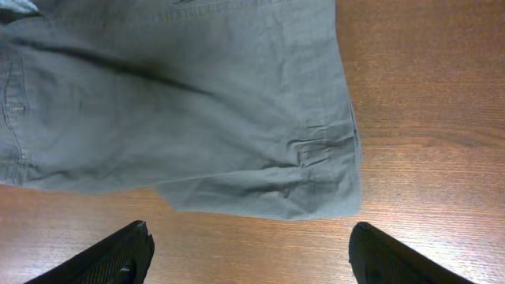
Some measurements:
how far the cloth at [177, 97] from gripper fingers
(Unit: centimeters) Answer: 25.1
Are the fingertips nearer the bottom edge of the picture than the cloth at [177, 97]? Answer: yes
